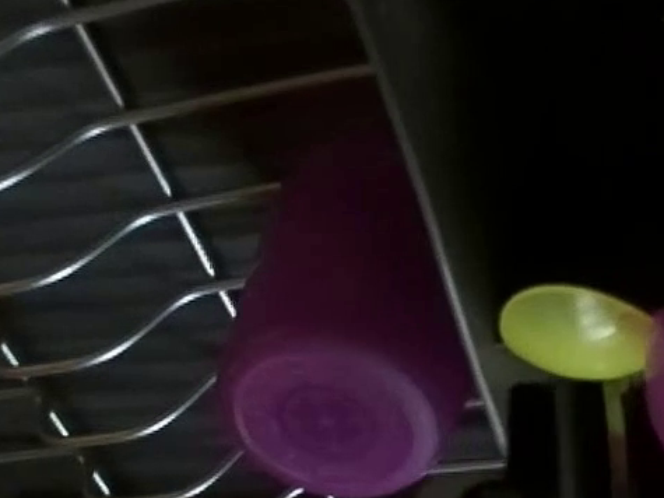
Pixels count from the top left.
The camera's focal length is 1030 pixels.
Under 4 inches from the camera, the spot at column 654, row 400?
nope
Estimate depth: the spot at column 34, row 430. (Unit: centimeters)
40.6 centimeters
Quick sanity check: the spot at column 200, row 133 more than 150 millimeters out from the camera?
yep
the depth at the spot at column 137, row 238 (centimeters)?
34.5 centimeters
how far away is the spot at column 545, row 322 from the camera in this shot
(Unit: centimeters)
18.5 centimeters
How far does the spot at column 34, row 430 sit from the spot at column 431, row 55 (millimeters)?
279 millimeters
